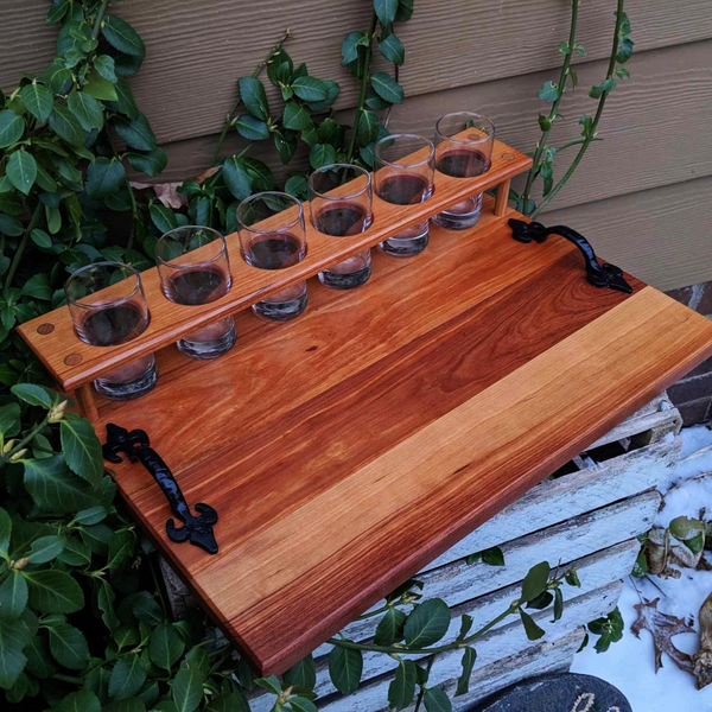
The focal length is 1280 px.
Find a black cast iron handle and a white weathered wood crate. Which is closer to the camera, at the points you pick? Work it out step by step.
Black cast iron handle: pixel (166, 485), depth ≈ 84.0 cm
White weathered wood crate: pixel (526, 540), depth ≈ 106.9 cm
Depths: 84.0 < 106.9
Closer: black cast iron handle
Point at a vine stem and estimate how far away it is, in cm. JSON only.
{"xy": [428, 650], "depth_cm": 90.6}
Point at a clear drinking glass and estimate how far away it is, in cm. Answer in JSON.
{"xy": [112, 323], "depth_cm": 88.5}
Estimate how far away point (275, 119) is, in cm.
105.8
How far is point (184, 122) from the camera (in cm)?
103.0
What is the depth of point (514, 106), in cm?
116.5
